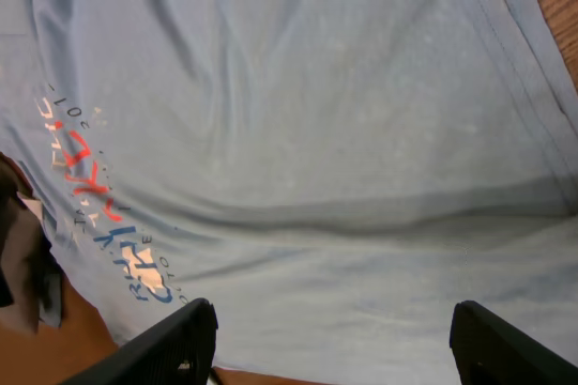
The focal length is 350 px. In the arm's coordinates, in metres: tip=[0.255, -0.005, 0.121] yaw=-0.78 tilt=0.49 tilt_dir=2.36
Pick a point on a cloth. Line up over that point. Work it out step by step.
Cloth: at (310, 162)
Where the gripper would land: (441, 168)
Gap right in the image ≈ -0.089 m
Gap up in the image ≈ -0.011 m
Image right, in the arm's axes = (cos(yaw), sin(yaw)) = (cos(-0.78), sin(-0.78)) = (0.711, -0.703)
Image up, in the arm's axes = (-sin(yaw), cos(yaw)) = (0.703, 0.711)
Move = gap right · image right + gap up · image up = -0.089 · (0.711, -0.703) + (-0.011) · (0.703, 0.711) = (-0.071, 0.055) m
Goal = tip + move = (0.255, -0.005) + (-0.071, 0.055) = (0.184, 0.050) m
Length of the move = √((-0.071)² + 0.055²) = 0.090 m
Lined up before moving (within 0.02 m)? 0.090 ≥ 0.02, so no
